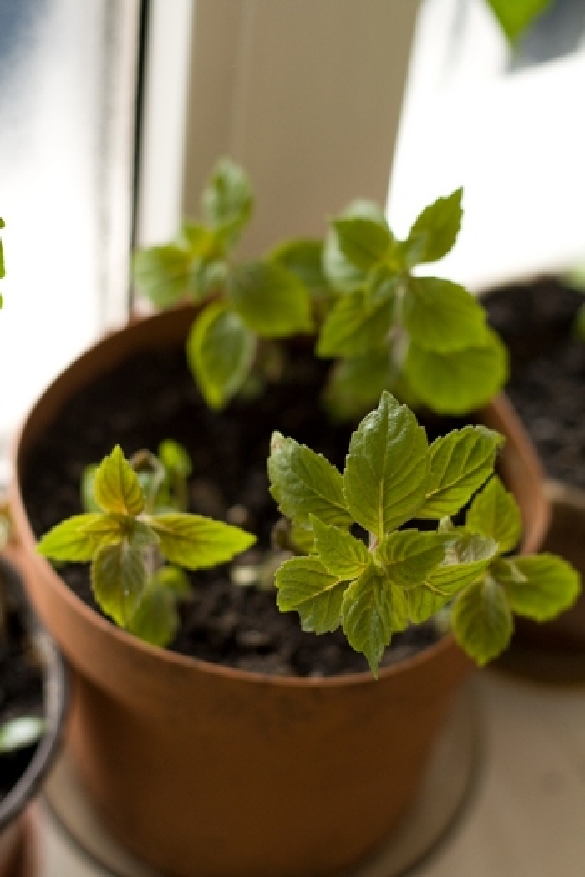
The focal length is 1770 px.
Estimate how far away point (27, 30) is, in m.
0.628
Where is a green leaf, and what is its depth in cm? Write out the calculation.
Position in the image: (386, 468)
Edge pixels: (378, 537), (395, 400)
Span in pixels = √((395 − 378)² + (537 − 400)²) = 138 px
True span ≈ 3.3 cm
Distance = focal length × true span ÷ span in pixels = 1770 × 3.3 ÷ 138 = 42.3 cm
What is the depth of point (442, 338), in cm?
54.2
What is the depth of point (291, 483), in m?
0.438
